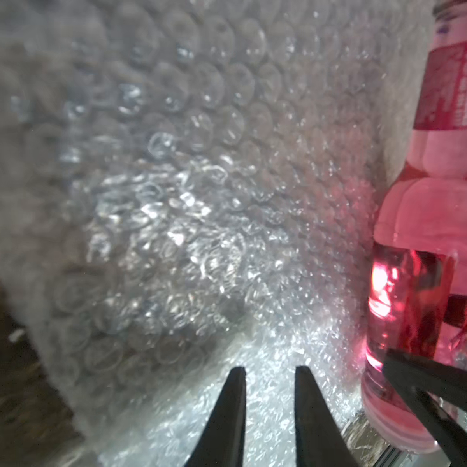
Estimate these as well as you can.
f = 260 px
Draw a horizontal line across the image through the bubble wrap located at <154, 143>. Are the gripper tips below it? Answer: Yes.
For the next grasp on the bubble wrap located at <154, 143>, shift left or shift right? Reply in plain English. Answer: To center on the bubble wrap located at <154, 143>, the arm must translate left.
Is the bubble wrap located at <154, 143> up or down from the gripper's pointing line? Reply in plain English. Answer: For pointing at the bubble wrap located at <154, 143>, the required vertical shift in gripper coordinates is up.
